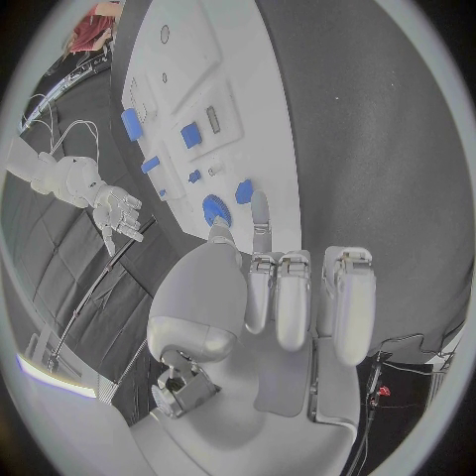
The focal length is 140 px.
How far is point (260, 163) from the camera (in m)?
0.135
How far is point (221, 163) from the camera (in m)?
0.166
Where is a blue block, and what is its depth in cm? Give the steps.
Pixel: (190, 133)
Edges: (187, 125), (195, 144)
Apparent size = sqrt((195 - 187)**2 + (144 - 125)**2) = 21 px
Real size ~ 2.1 cm
Depth = focal length * real size / apparent size = 140 * 2.1 / 21 = 14.0 cm
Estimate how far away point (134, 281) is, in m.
0.885
